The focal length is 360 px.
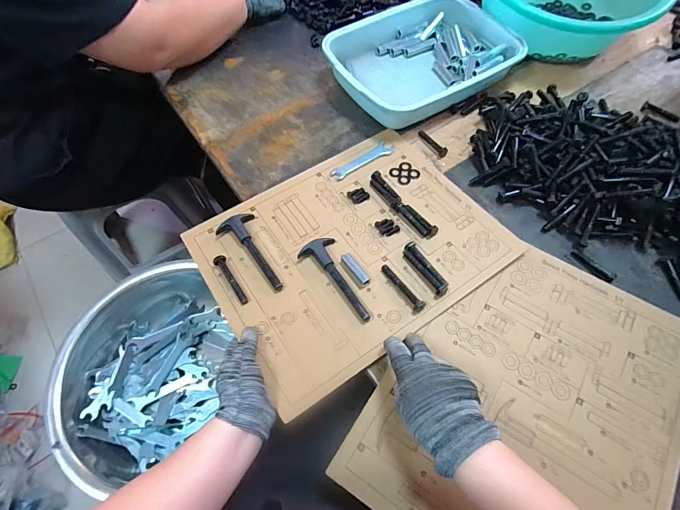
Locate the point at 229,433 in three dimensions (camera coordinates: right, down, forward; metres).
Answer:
(-0.107, 0.173, 0.341)

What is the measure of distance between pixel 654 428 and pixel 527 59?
25.68 inches

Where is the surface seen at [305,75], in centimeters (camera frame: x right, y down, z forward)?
(-6.7, -34.5, 70.2)

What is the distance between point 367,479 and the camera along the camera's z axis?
35.9 cm

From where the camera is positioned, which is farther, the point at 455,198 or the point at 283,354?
the point at 455,198

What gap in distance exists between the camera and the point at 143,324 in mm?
653

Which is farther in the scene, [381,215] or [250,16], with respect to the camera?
[250,16]

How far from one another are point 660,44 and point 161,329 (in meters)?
1.126

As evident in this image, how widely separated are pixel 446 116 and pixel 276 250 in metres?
0.384

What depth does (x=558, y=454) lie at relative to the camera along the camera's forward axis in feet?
1.213

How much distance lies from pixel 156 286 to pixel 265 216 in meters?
0.286

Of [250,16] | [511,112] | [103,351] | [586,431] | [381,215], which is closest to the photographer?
[586,431]

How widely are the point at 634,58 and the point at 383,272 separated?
0.704 meters

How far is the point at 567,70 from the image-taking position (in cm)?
69.7

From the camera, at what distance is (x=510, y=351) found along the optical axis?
42.1cm

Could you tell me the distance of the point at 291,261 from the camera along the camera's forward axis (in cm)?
48.9

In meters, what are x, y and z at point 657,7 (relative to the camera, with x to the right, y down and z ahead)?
(0.540, -0.420, 0.617)

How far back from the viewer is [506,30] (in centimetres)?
65.7

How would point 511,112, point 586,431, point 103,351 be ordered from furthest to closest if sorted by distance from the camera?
1. point 103,351
2. point 511,112
3. point 586,431

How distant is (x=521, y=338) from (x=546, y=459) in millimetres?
129

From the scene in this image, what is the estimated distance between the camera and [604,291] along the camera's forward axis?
0.458 meters

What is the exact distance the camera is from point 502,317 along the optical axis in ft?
1.454

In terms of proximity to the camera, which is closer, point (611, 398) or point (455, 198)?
point (611, 398)
